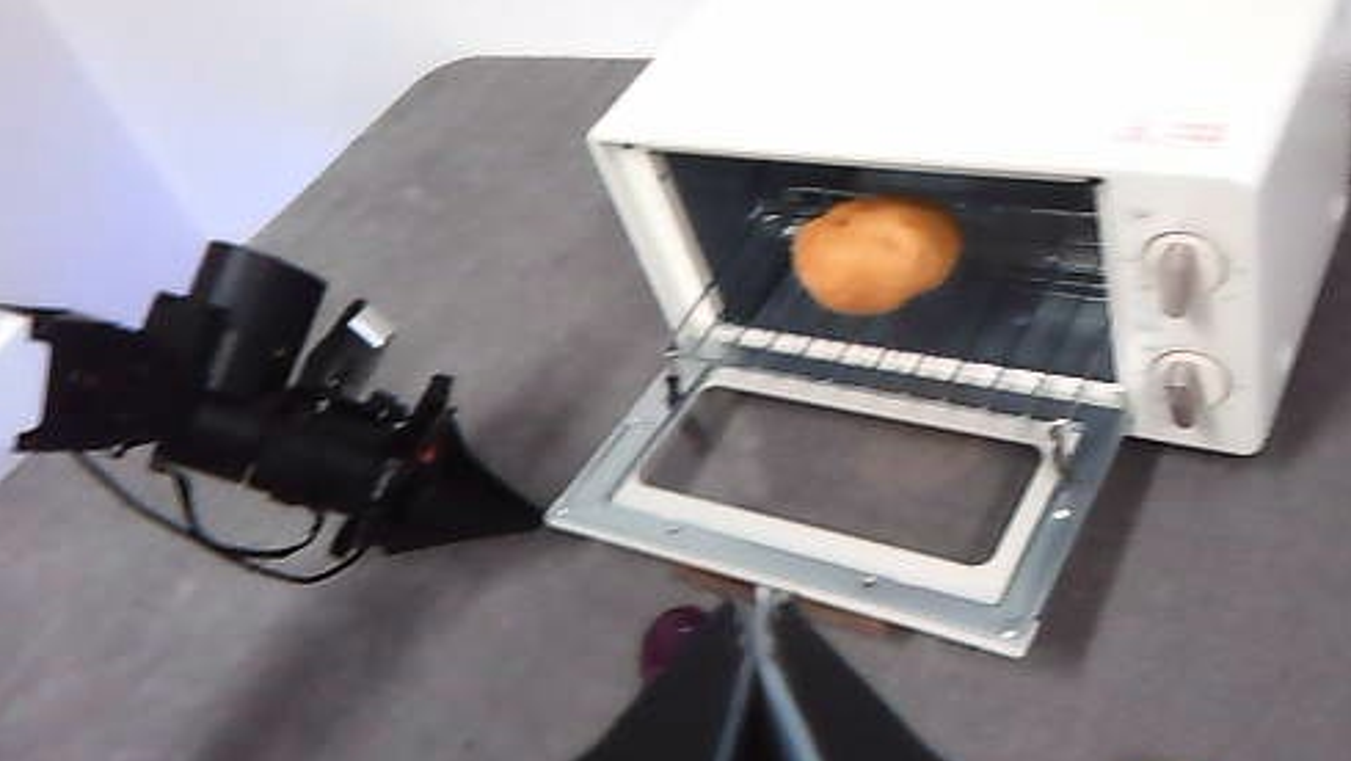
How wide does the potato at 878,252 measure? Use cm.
6.3 centimeters

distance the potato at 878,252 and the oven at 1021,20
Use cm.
13.9 centimeters

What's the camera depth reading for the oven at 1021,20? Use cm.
64.2 centimeters

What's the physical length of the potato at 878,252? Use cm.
9.2 centimeters

